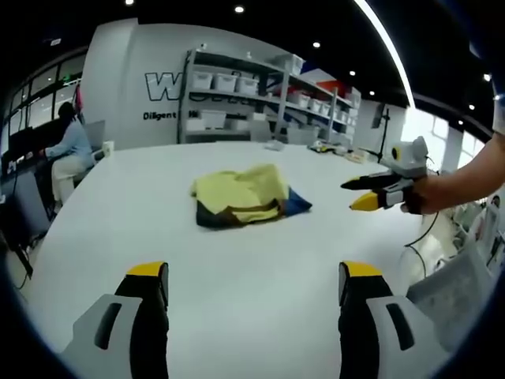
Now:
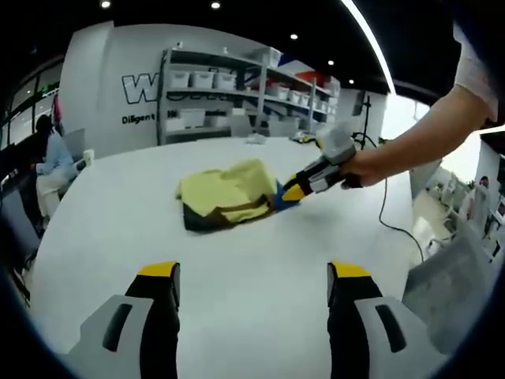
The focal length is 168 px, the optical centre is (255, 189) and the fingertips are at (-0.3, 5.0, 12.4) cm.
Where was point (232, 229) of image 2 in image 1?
[242, 228]
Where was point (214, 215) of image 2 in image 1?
[225, 214]
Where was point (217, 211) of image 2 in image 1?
[228, 210]
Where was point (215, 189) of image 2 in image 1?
[228, 190]
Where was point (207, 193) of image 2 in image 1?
[220, 192]
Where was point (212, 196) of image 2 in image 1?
[225, 196]
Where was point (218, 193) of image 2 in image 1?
[231, 194]
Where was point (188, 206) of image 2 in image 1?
[201, 203]
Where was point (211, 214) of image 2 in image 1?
[223, 212]
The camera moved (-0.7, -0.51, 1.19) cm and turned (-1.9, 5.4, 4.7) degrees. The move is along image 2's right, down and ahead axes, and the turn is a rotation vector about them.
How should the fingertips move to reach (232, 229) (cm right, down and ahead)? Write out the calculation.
Match in image 1: (242, 228)
Lens distortion: small
Corrected for the turn = (242, 228) rotated by (1.9, -5.4, -4.7) degrees = (229, 224)
Disparity in y = 224 - 229 = -5 px, too small to triangulate
Estimated depth ≈ 29.8 cm
Right of the camera ≈ -4.2 cm
Down from the camera ≈ 7.3 cm
Offset = (right, down, depth) - fingertips = (-4.2, 7.3, 29.8) - (-0.3, 5.0, 12.4) = (-3.9, 2.3, 17.4) cm
Would closing now pinch that exact spot? no
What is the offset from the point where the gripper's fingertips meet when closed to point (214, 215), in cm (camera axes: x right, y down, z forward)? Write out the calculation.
Match in image 1: (225, 214)
Lens distortion: small
Corrected for the turn = (225, 214) rotated by (1.9, -5.4, -4.7) degrees = (211, 212)
Disparity in x = 211 - 214 = -3 px, too small to triangulate
Estimated depth ≈ 29.2 cm
Right of the camera ≈ -7.4 cm
Down from the camera ≈ 4.8 cm
Offset = (right, down, depth) - fingertips = (-7.4, 4.8, 29.2) - (-0.3, 5.0, 12.4) = (-7.1, -0.2, 16.8) cm
Would closing now pinch that exact spot? no
